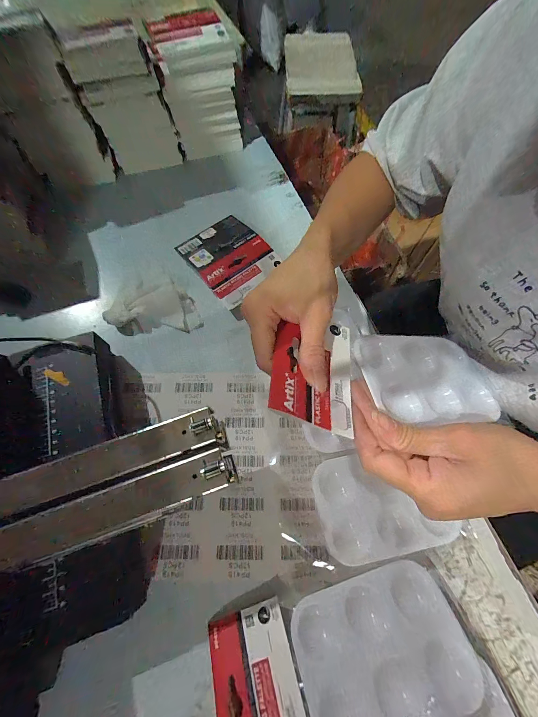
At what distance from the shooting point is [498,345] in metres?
0.243

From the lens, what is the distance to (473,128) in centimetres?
20.7

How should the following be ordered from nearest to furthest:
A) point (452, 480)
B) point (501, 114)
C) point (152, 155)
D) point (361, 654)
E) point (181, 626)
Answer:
point (452, 480), point (501, 114), point (361, 654), point (181, 626), point (152, 155)

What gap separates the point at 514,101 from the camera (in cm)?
18.1

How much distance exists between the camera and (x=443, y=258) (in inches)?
11.05

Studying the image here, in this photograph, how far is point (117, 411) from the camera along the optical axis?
29.9 centimetres

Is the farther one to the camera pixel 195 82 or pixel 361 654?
pixel 195 82

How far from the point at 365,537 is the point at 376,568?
0.025 meters

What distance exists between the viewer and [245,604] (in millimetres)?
241

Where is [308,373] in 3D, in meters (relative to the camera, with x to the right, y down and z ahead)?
(0.027, 0.010, 0.195)

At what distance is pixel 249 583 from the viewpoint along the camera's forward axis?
0.249 metres

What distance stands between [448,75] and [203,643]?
49.6cm

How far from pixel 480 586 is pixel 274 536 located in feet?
0.615

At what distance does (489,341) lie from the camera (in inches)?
9.81

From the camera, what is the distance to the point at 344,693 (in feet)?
0.655

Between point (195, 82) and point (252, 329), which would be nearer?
point (252, 329)

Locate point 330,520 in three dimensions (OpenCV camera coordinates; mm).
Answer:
(55, 145, 252)

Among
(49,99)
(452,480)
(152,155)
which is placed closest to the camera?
(452,480)

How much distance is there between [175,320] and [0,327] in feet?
0.734

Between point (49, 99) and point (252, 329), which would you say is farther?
point (49, 99)

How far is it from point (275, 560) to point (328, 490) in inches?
3.11

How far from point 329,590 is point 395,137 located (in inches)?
16.36

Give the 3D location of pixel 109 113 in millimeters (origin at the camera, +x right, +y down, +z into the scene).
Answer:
(-226, -346, 398)
